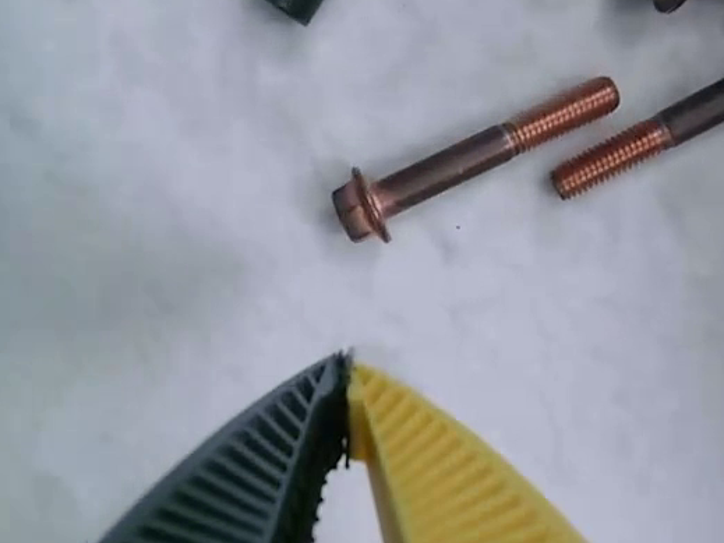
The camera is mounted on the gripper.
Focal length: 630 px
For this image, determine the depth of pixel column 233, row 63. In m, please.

It's about 0.165 m away.

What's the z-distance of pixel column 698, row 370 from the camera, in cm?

I'd say 17.5 cm.

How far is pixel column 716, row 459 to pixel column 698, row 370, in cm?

Looks like 2.9 cm.

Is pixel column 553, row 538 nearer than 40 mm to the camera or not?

No.

